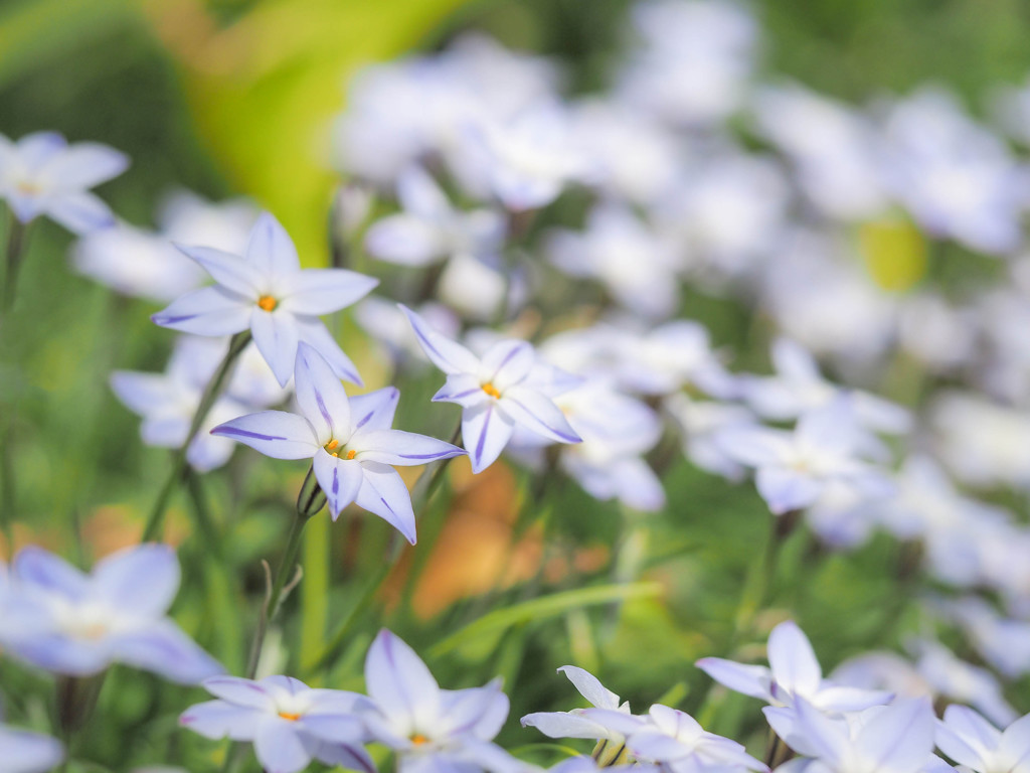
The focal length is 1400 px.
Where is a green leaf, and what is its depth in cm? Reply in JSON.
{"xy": [544, 611], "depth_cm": 25.7}
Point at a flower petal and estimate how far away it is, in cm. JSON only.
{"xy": [165, 652], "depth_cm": 18.6}
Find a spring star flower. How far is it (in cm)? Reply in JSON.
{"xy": [343, 441], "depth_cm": 21.6}
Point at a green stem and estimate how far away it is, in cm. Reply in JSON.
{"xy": [191, 433], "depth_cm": 23.0}
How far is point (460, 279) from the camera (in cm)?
32.3
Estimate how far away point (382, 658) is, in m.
0.198
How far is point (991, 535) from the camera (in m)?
0.306
